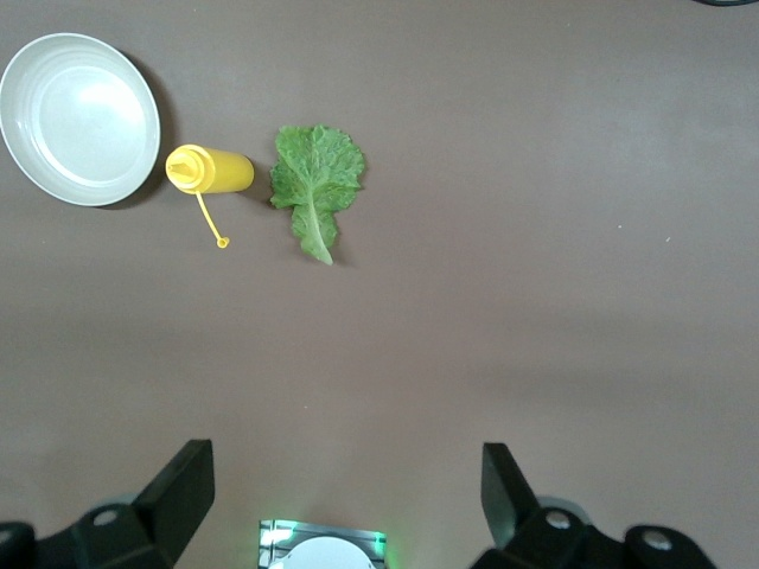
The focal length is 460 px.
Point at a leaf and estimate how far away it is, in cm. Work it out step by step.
Position in the image: (317, 171)
Edge pixels: (293, 232), (330, 128)
Size in pixels = sqrt((330 - 293)^2 + (232 - 128)^2) = 110 px
Real size ≈ 13.6 cm
Depth = focal length * real size / size in pixels = 460 * 13.6 / 110 = 56.9 cm
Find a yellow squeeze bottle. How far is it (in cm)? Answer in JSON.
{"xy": [198, 171], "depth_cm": 44.0}
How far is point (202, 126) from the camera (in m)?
0.576
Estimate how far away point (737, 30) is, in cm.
52.8
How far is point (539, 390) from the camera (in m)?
0.640
